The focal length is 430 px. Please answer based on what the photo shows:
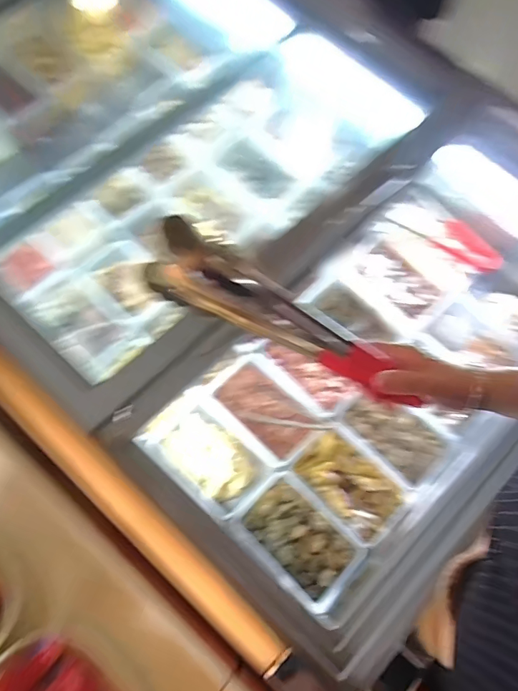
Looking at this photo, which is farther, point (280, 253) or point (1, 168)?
point (1, 168)

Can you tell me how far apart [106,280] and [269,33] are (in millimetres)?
596

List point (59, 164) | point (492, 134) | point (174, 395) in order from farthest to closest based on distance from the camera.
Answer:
point (59, 164) > point (492, 134) > point (174, 395)

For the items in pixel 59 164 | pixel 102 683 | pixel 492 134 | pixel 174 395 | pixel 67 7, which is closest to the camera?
pixel 102 683

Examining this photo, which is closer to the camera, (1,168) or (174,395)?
(174,395)

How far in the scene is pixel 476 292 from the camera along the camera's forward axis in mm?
925

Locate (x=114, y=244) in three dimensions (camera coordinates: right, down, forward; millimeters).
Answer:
(-283, -184, 896)

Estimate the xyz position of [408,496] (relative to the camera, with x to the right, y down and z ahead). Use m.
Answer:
(0.251, 0.258, 0.691)

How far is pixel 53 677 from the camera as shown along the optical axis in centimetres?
30.5

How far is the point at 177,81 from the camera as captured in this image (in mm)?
1044

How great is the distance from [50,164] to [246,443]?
75.1cm

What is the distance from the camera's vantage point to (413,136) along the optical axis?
0.83 m

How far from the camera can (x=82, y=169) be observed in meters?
0.97

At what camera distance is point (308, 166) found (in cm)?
106.4

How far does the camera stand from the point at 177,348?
1.898 feet

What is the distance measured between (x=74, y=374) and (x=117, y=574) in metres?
0.28

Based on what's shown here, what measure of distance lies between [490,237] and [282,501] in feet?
2.03

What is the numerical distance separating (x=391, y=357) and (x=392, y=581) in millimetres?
320

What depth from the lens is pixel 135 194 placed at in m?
0.97

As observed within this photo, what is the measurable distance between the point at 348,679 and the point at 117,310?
0.69 metres

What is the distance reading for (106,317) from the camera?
0.82 meters

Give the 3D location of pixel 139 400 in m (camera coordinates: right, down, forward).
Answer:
(-0.158, 0.080, 0.568)

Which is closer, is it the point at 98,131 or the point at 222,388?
the point at 222,388
